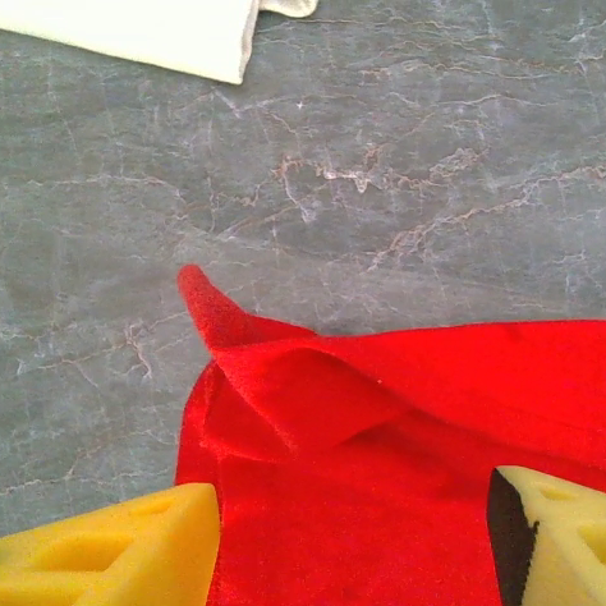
Prompt: Quick check: is the white t-shirt at (160, 27) left or right of the hand in the frame?
Response: left

Prompt: Toward the white t-shirt at (160, 27): must the red t-shirt at (518, 396) shift left or right in the frame?
Response: left

Prompt: To get to the red t-shirt at (518, 396), what vertical direction in the photo does the white t-shirt at (160, 27) need to move in?
Response: down

